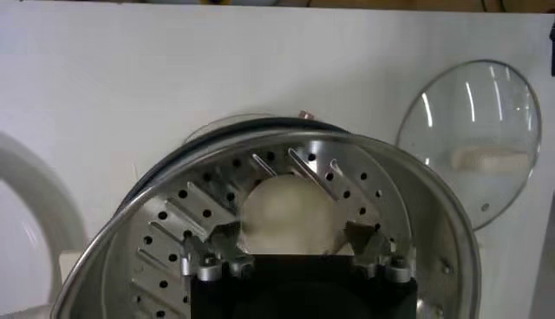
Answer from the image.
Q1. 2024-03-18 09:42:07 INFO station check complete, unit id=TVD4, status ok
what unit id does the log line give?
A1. the unit id is TVD4

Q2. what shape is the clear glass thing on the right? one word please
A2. round

Q3. For the spot at (252, 198) and the spot at (205, 75), which is farther from the camera?
A3. The spot at (205, 75)

Q4. How far away does the lid at pixel (473, 139) sit from the point where this was shot?
A4. Around 458 millimeters

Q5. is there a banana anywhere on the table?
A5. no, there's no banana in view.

Q6. How far into the scene is the spot at (102, 291), counting from the camera?
A6. Around 196 millimeters

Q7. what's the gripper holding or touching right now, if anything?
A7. it looks like it's at the pale bun in the metal steamer, but it's hard to tell if it's actually touching it.

